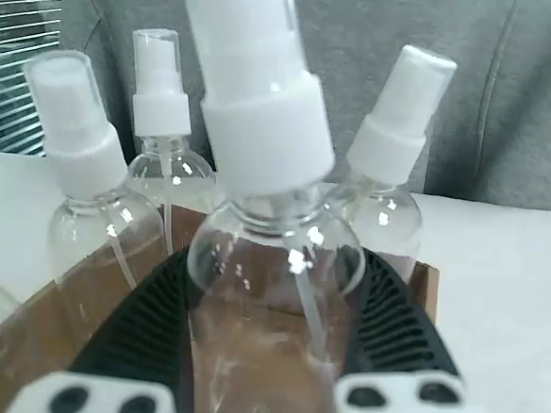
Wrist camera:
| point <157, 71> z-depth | 7 inches. |
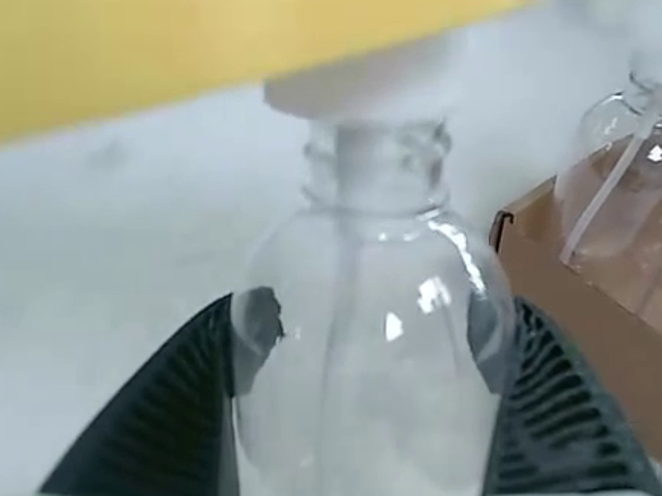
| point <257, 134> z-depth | 15 inches. |
